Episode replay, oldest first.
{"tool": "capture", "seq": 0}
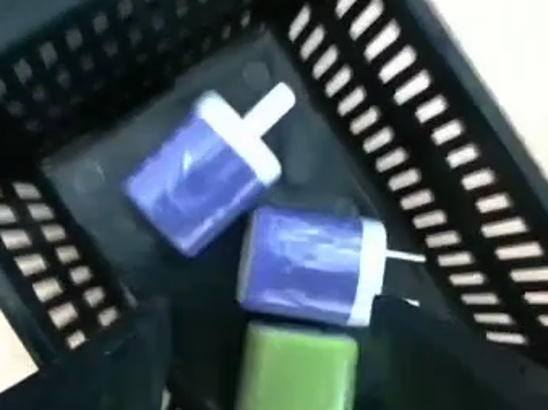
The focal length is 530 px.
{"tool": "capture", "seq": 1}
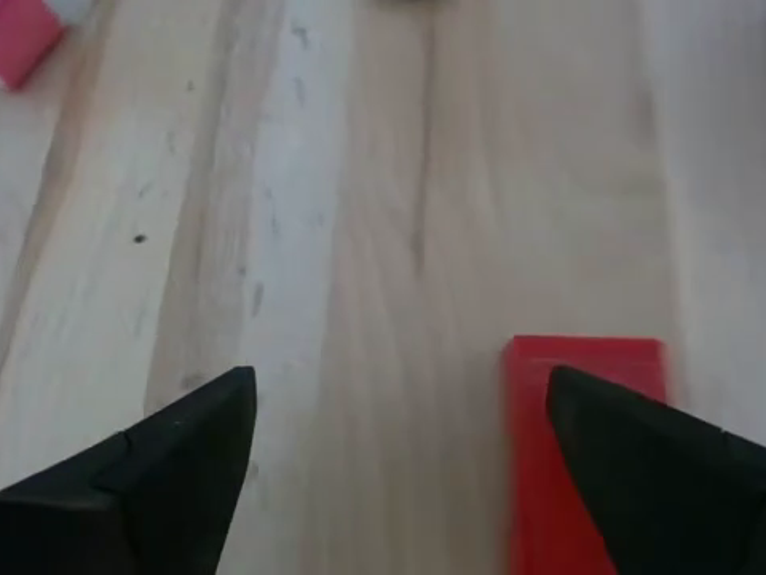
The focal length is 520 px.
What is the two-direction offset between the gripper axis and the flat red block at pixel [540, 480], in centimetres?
3.1 centimetres to the right and 2.0 centimetres down
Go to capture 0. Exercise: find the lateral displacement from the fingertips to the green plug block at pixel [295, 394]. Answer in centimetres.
0.8 centimetres to the right
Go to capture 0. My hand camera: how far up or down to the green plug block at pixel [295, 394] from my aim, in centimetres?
2.5 centimetres down
